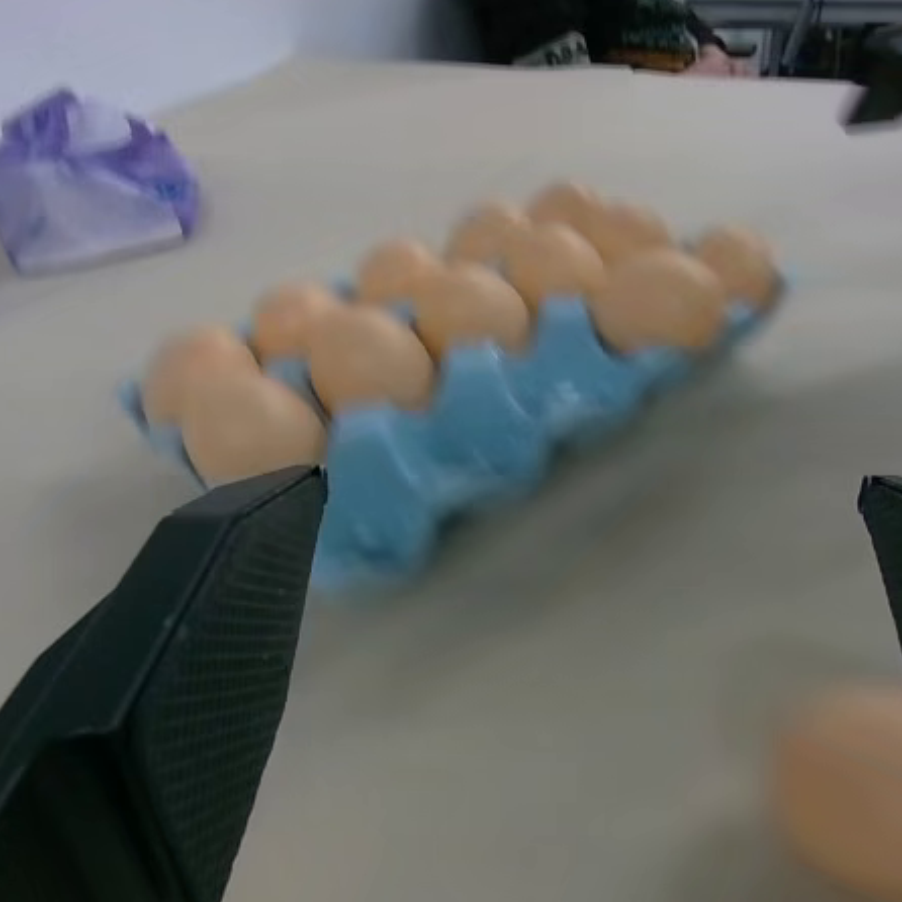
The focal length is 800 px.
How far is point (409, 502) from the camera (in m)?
0.223
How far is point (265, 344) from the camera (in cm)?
26.0
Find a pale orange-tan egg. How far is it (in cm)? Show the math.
Pixel: (369, 361)
Edge pixels: (308, 361), (427, 355)
Size in pixels = √((427 − 308)² + (361 − 355)²) = 119 px
True size ≈ 3.6 cm
Distance from the camera = focal length × true size / size in pixels = 800 × 3.6 / 119 = 24.2 cm
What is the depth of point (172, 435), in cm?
25.6
